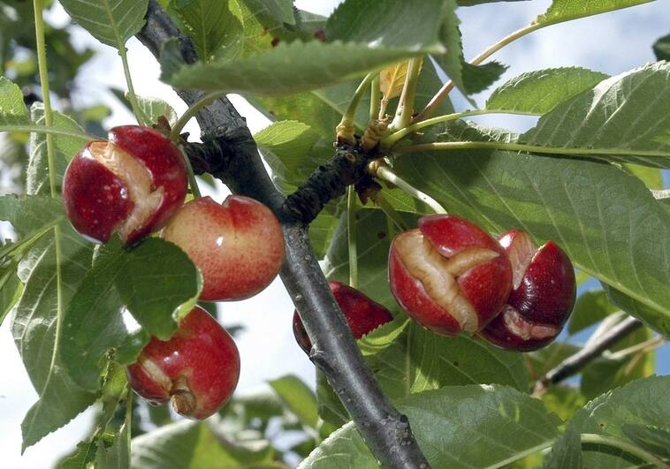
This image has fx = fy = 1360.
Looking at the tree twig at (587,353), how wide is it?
About 0.5 cm.
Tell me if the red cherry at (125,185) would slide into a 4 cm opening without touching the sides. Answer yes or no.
yes
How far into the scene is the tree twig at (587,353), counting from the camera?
Its depth is about 50.3 cm.
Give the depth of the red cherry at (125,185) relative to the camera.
The red cherry at (125,185) sits about 25.5 cm away.
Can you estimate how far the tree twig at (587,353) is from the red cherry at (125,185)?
Roughly 28.7 cm in a straight line.
